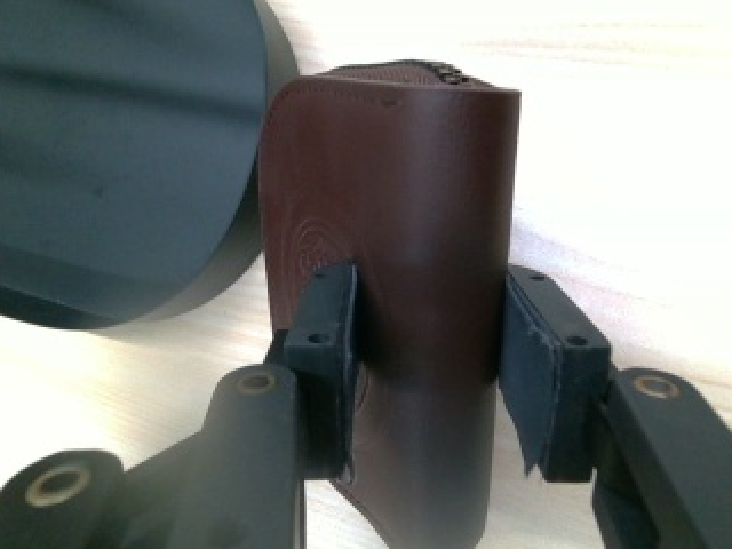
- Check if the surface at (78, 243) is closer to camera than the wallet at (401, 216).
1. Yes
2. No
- 2
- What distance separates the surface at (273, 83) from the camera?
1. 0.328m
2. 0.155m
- 2
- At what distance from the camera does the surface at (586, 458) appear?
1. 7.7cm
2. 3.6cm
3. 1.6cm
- 1
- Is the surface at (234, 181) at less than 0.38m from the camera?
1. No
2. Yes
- 2
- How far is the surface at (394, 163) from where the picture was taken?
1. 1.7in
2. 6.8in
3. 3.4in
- 3
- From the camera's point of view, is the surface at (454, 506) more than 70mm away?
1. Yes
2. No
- 1
